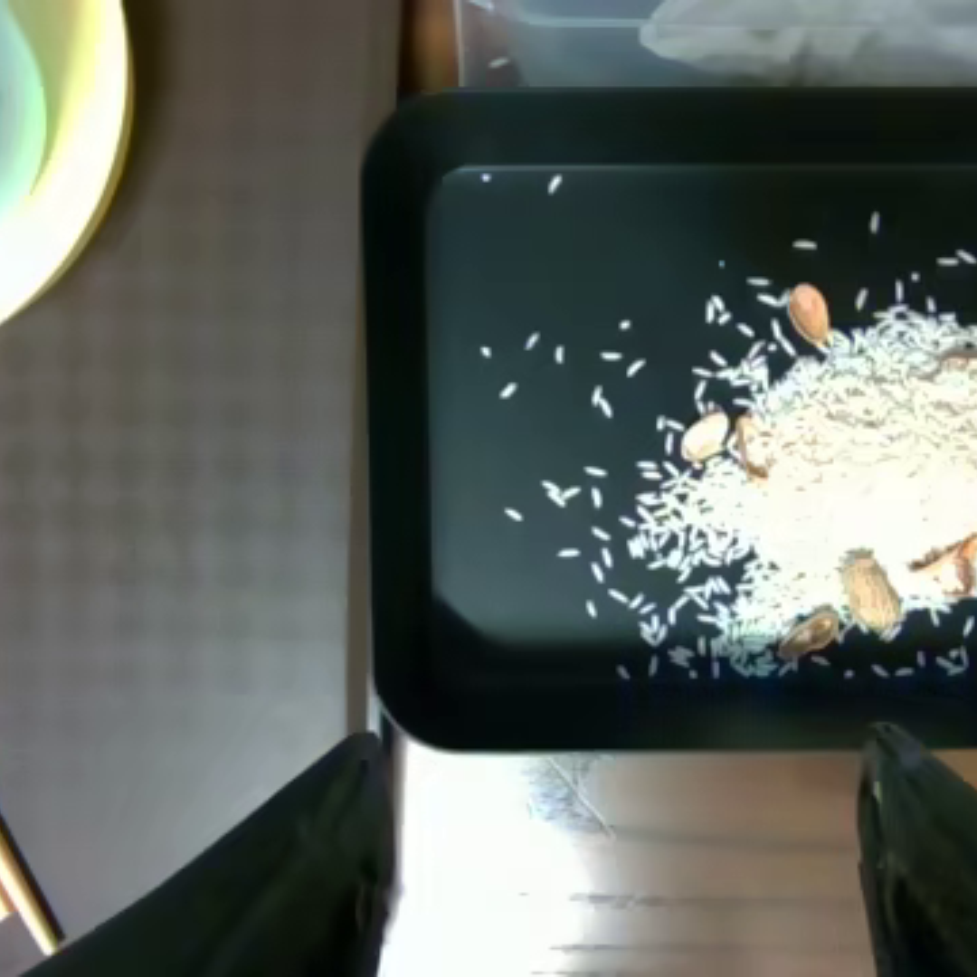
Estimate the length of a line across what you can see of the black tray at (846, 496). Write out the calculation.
True span ≈ 19.5 cm
Opposite edges: (846, 93), (846, 744)
Span in pixels = 744 - 93 = 651 px
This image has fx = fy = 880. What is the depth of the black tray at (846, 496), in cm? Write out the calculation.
Depth = focal length × true span / span in pixels = 880 × 19.5 / 651 = 26.4 cm
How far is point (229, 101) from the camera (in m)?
0.28
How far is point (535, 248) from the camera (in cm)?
28.1
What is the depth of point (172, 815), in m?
0.29
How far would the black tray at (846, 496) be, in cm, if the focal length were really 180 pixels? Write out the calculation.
Depth = focal length × true span / span in pixels = 180 × 19.5 / 651 = 5.4 cm
